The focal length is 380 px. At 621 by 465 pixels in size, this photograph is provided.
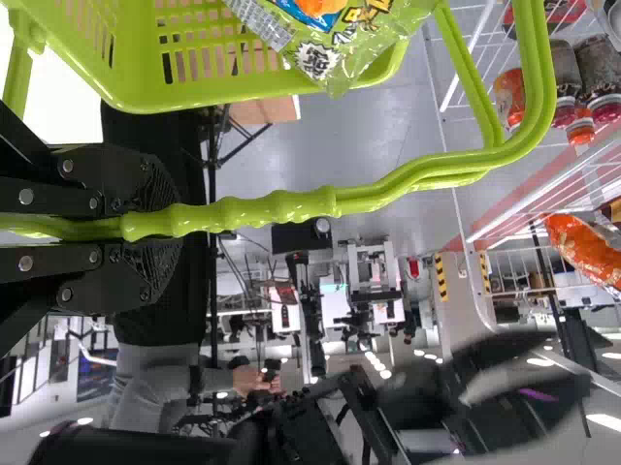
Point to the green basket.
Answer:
(194, 98)

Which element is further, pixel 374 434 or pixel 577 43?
pixel 577 43

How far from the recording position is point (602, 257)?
0.517m

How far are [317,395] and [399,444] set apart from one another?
3.45 inches

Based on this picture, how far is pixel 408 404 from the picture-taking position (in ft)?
0.984

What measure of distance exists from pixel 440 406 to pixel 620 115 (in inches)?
21.80

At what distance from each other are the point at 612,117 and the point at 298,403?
613 millimetres

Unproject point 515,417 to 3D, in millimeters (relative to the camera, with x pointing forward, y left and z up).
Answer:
(240, -131, -120)

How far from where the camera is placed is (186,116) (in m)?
1.422

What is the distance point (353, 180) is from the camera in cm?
287.9

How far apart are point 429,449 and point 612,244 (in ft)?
1.377

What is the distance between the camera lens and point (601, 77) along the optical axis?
1.824 feet

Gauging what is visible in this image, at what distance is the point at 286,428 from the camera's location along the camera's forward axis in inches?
14.21

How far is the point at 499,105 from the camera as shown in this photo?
0.659 meters

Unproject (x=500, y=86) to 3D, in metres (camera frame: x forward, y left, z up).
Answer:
(0.646, -0.325, 0.243)

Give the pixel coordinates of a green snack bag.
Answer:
(364, 44)

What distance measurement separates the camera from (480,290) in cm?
66.7
